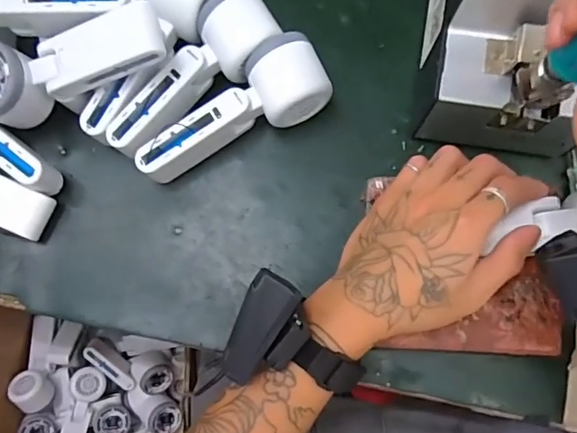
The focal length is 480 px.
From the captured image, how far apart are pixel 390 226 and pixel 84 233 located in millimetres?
263

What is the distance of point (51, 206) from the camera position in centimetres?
41.2

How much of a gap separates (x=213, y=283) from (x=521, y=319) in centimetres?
24.5

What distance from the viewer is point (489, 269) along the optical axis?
319 mm

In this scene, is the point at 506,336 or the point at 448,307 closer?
the point at 448,307

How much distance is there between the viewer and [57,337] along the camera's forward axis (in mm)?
817

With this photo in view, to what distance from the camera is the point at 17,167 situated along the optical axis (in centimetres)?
38.5

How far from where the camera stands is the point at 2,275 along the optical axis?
406 mm

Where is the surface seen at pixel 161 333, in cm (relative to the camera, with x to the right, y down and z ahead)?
(-10.9, 10.1, 40.5)

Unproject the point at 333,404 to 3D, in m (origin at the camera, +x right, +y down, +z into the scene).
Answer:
(0.051, 0.215, 0.533)

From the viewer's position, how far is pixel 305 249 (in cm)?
41.4

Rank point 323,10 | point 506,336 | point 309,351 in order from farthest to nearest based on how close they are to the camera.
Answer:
point 323,10, point 506,336, point 309,351

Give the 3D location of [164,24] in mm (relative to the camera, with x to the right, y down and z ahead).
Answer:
(-102, -155, 411)

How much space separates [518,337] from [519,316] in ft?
0.051

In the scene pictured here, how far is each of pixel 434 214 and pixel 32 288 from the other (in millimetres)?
328

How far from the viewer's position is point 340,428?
528 millimetres

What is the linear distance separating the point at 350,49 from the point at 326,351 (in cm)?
27.1

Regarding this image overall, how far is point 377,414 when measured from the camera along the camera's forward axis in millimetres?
528

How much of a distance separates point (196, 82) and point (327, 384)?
0.874 ft

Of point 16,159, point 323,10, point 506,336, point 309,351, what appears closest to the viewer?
point 309,351

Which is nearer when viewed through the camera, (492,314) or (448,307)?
(448,307)

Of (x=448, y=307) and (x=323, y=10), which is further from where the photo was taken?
(x=323, y=10)

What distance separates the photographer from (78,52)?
1.245 ft
